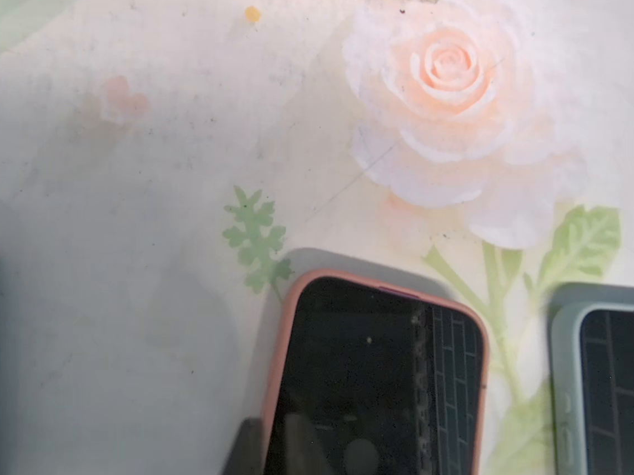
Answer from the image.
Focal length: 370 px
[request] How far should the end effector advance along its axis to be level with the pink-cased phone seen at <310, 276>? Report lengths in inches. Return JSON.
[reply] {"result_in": 1.5}
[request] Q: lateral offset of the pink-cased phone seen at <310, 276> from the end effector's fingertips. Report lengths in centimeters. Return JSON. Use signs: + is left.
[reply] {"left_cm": -1.2}
